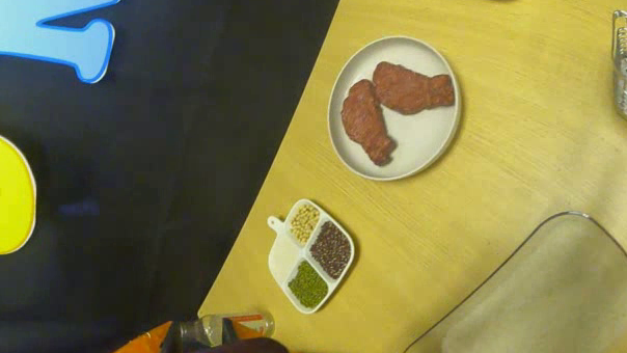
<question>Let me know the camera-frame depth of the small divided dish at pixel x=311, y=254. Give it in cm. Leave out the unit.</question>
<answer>50.6</answer>
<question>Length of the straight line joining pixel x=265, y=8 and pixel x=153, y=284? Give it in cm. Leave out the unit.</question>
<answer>70.3</answer>
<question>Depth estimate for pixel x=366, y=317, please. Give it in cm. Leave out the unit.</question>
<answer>41.6</answer>
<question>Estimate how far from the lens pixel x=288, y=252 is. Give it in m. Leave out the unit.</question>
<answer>0.544</answer>
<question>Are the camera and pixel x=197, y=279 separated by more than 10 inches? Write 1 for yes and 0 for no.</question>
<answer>1</answer>
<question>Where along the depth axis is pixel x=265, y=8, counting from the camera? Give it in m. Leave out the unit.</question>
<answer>0.539</answer>
